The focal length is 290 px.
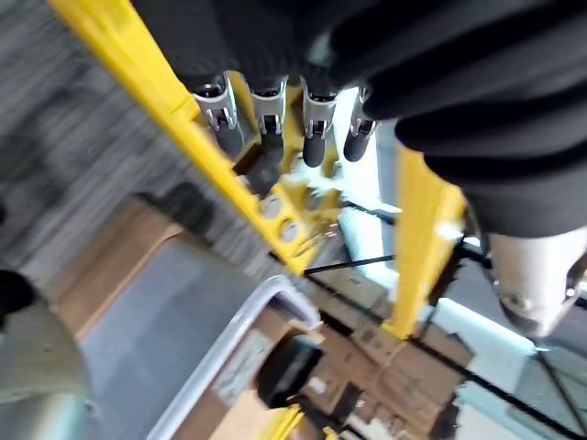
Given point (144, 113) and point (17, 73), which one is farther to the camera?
point (144, 113)

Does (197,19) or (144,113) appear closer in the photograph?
(197,19)

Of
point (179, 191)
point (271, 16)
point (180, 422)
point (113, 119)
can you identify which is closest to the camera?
point (271, 16)

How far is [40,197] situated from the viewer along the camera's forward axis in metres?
0.611

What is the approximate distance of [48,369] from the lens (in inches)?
9.34

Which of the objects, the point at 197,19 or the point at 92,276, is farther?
the point at 92,276

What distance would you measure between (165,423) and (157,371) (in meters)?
0.090

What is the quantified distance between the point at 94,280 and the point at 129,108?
15.96 inches

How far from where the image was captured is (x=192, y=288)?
1.846ft

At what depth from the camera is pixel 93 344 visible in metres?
0.620

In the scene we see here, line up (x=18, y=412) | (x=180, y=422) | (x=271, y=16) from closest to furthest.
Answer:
(x=271, y=16)
(x=18, y=412)
(x=180, y=422)

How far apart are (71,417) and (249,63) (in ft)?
0.964

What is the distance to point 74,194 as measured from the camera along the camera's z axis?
65.7 cm

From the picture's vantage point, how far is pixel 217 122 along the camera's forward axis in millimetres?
143

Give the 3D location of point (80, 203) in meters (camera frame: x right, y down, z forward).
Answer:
(-0.516, -0.078, 0.674)

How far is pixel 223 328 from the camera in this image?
0.500m

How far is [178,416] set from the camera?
0.478m

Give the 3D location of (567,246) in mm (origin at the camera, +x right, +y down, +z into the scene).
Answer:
(124, 5, 133)

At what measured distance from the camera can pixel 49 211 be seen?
2.082ft

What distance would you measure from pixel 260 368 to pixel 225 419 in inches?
3.89

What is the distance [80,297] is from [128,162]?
0.338 meters

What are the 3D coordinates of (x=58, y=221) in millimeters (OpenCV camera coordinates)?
(-557, -35, 661)

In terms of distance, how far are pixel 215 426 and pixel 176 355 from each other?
0.457 ft
